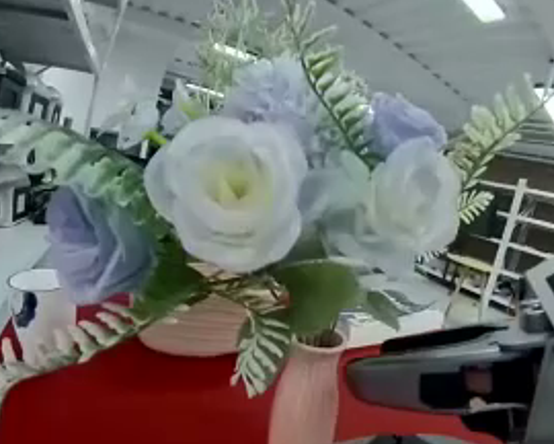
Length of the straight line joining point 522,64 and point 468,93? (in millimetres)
1243

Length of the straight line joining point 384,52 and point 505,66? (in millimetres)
1482

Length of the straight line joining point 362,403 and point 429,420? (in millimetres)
89

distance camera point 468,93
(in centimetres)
375.3

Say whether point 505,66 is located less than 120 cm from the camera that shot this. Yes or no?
No.

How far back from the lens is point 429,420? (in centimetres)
29.4

